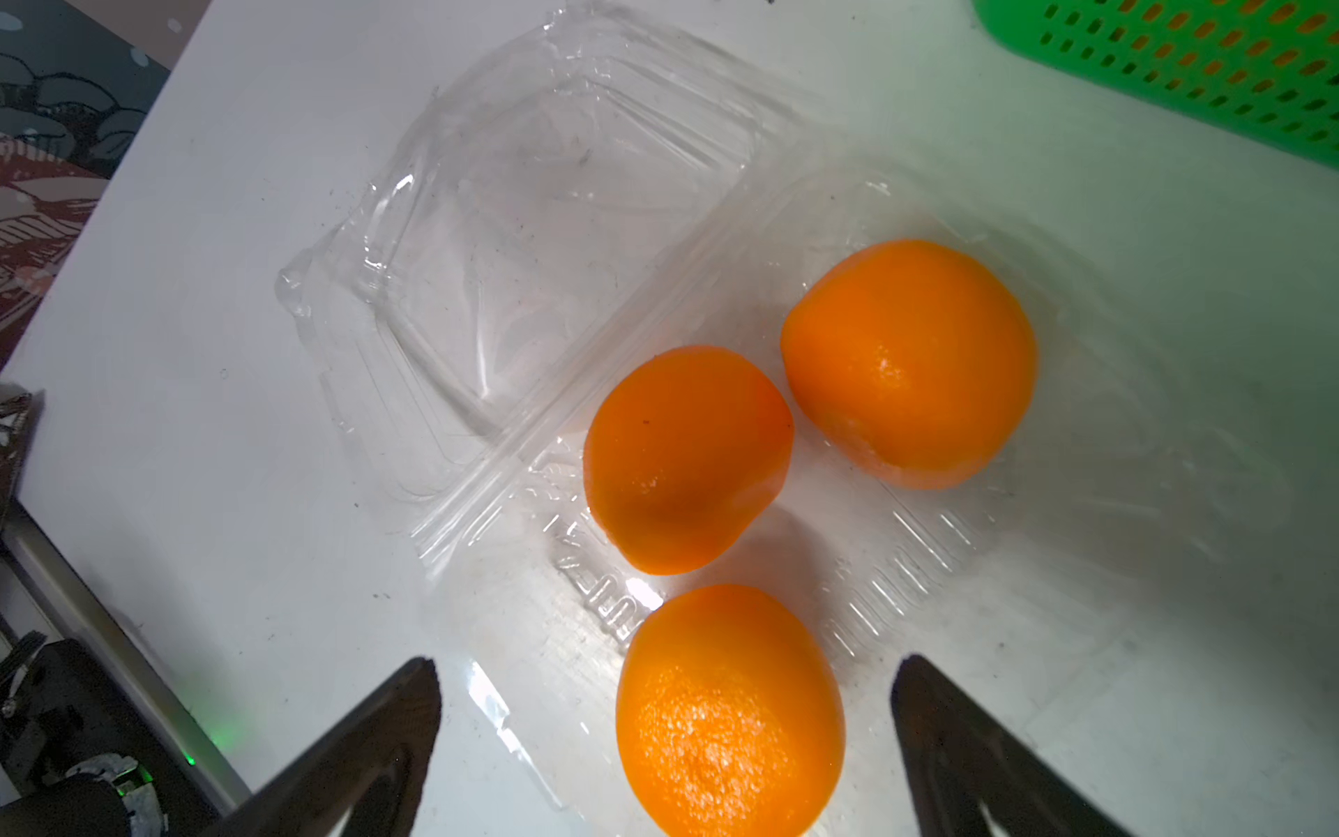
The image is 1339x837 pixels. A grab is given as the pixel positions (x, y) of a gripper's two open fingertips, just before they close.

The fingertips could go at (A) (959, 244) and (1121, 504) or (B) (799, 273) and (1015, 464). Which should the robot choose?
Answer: B

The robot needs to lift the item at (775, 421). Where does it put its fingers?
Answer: [[669, 320], [773, 574]]

